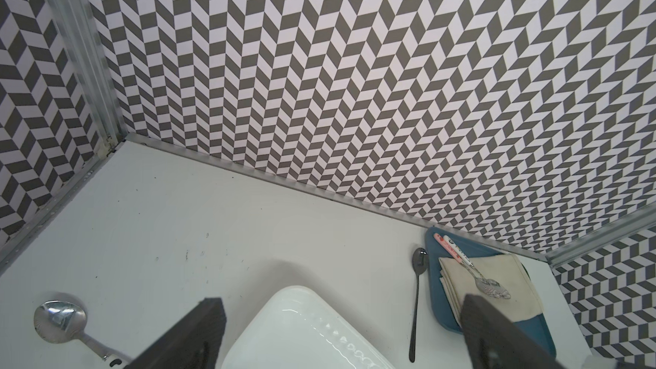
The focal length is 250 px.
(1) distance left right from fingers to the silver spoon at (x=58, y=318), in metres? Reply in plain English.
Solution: The side offset from the fingertips to the silver spoon at (x=58, y=318) works out to 0.343m to the left.
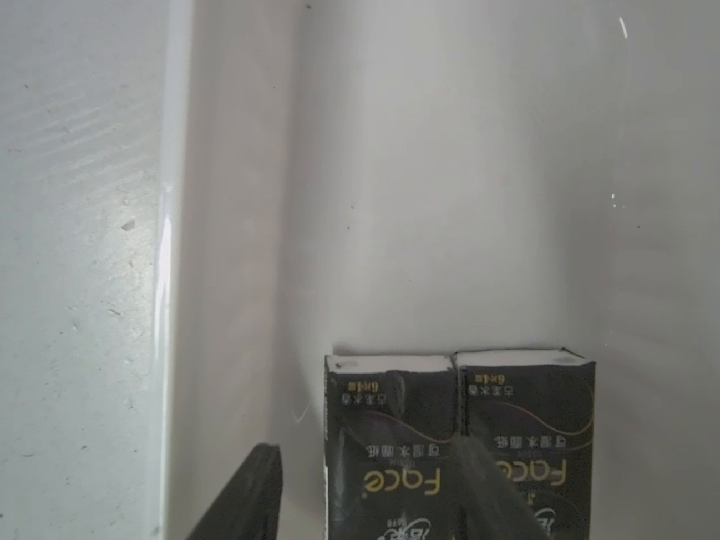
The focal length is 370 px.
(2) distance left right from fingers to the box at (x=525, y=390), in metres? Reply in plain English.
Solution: The side offset from the fingertips to the box at (x=525, y=390) works out to 0.064m to the right.
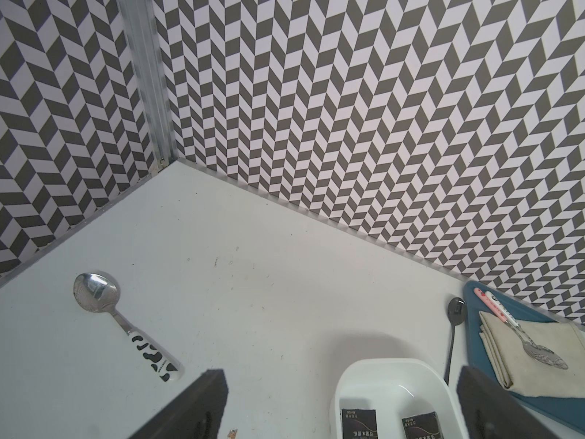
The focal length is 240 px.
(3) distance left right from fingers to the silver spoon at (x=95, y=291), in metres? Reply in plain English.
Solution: The side offset from the fingertips to the silver spoon at (x=95, y=291) works out to 0.305m to the left.
